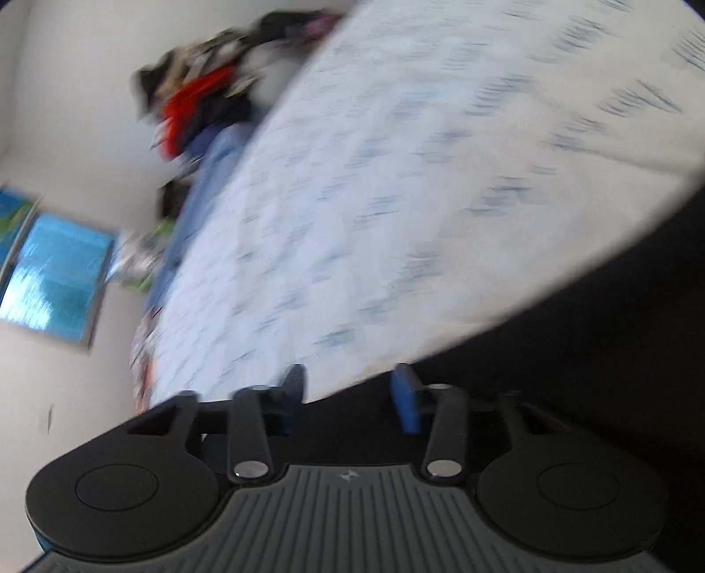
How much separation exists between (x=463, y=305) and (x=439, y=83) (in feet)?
0.531

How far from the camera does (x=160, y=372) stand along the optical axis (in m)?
0.806

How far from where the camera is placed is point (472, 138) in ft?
0.526

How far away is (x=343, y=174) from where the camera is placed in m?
0.262

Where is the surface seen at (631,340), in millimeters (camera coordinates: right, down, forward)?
(95, 14, 82)

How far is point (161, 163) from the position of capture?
2.442 meters

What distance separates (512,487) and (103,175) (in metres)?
3.457

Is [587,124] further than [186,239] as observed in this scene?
No

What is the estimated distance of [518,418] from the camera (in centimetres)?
7.2

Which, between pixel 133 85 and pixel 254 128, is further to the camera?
pixel 133 85

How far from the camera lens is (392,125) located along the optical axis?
8.79 inches

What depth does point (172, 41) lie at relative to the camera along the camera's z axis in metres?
1.535

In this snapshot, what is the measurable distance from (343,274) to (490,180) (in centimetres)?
11.8

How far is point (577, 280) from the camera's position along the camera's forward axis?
0.322 ft

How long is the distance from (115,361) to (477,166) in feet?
8.530

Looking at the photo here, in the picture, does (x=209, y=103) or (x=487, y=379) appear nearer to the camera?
(x=487, y=379)

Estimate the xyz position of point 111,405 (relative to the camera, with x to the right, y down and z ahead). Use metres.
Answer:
(-1.682, 0.751, 1.773)

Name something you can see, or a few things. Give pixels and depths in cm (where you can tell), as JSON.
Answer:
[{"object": "sheet", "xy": [397, 198], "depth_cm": 20.0}, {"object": "window", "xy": [57, 283]}, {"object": "pants", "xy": [572, 374], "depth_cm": 8.6}]
